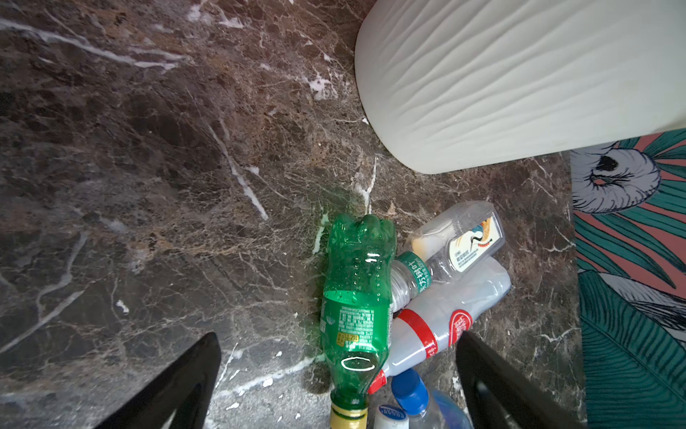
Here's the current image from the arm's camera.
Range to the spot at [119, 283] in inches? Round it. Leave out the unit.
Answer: 6
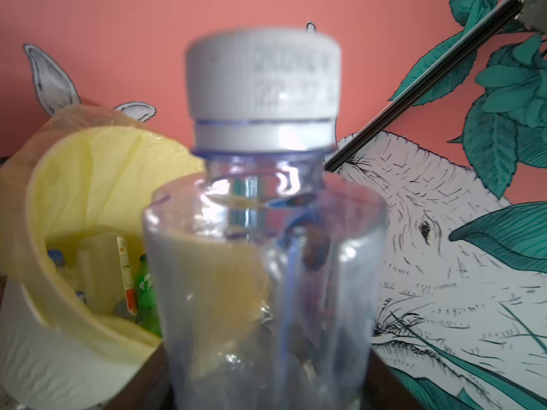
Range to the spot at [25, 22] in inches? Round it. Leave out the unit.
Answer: 9
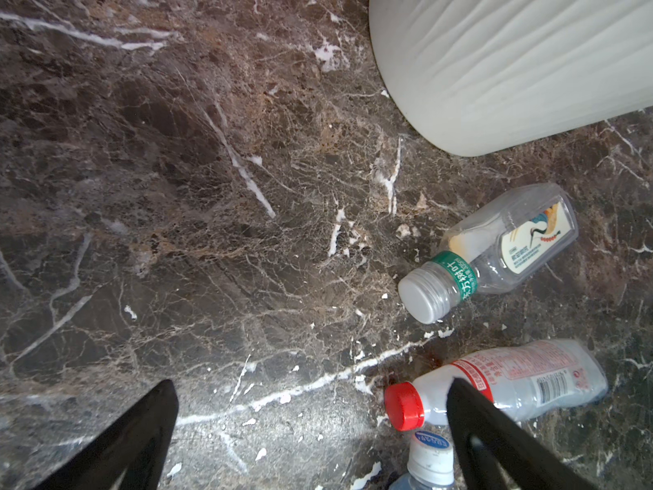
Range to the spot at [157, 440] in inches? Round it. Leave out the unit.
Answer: 3
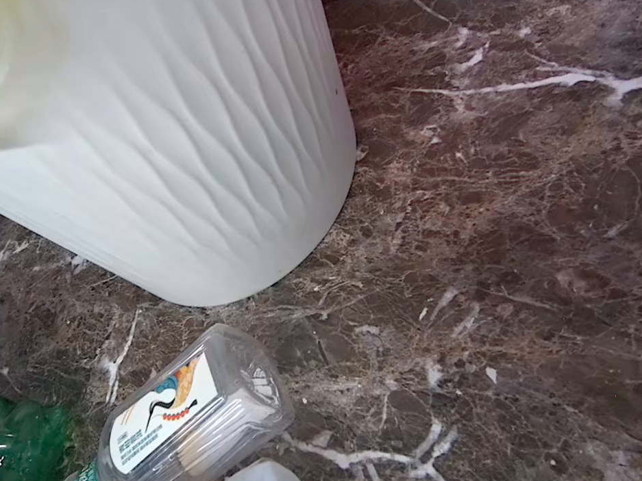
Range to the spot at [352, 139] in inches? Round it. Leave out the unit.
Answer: 13
